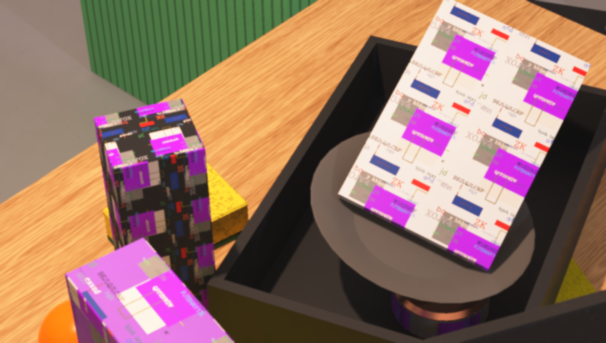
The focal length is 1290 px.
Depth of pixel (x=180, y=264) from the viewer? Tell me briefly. The depth is 106.4 centimeters.
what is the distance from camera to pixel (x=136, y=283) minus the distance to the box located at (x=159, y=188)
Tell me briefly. Something like -22.0 centimeters.
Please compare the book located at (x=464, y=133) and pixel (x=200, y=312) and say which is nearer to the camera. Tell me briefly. Going with pixel (x=200, y=312).
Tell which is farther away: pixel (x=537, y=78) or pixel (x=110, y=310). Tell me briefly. Pixel (x=537, y=78) is farther.
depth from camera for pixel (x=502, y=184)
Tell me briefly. About 112.6 centimeters.
